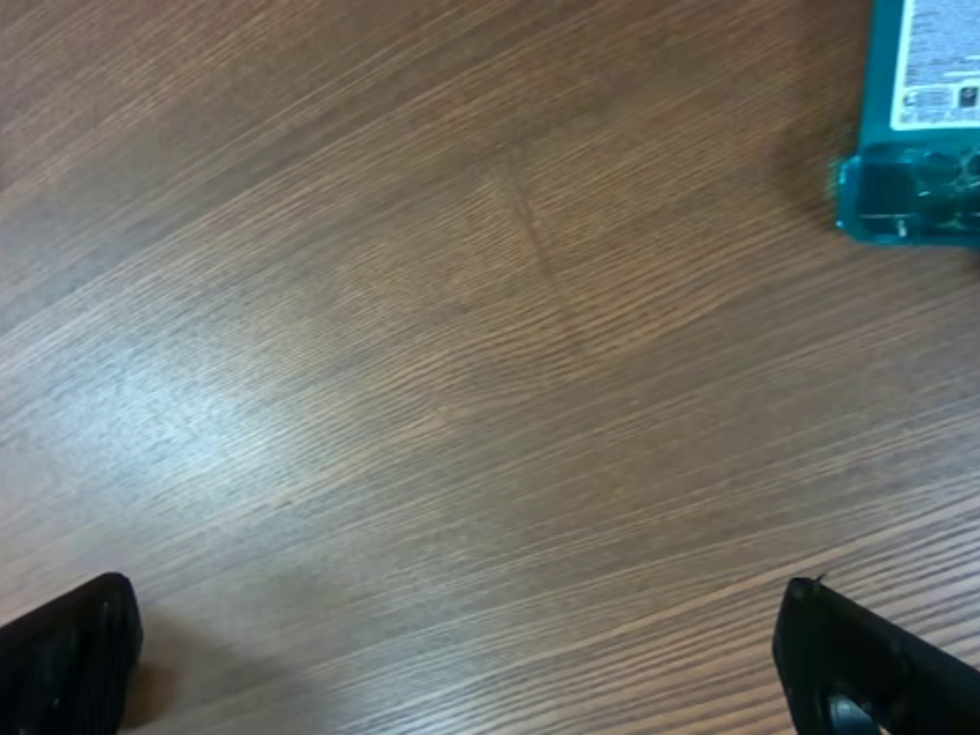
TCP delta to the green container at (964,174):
Right by 18.1 cm, then up by 3.6 cm, then forward by 17.3 cm.
